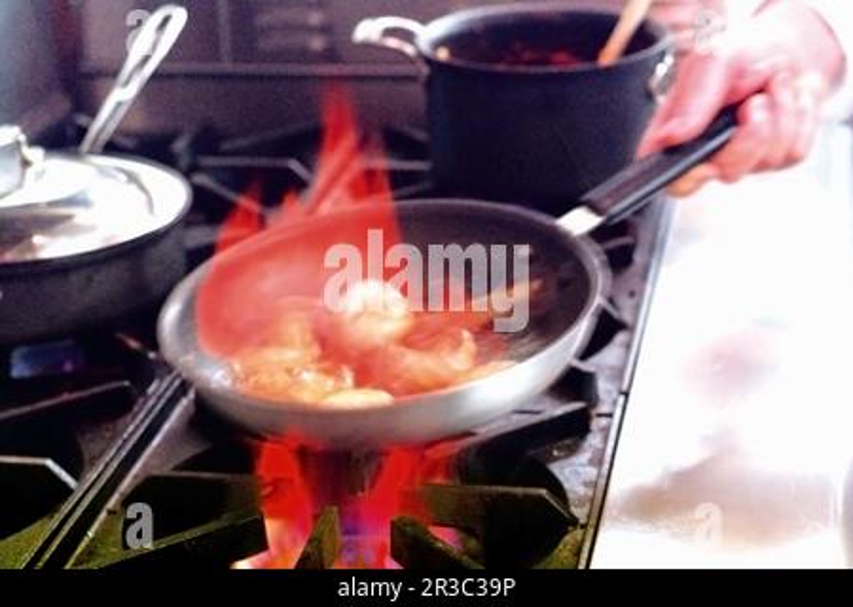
1. Can I get the width of the pot handle @ (647, 177)?
Options: 0.4 cm | 1.3 cm | 2.4 cm | 0.7 cm
2.4 cm
2. Depth reading at the pot handle @ (647, 177)?
Options: 68.7 cm | 117.5 cm
117.5 cm
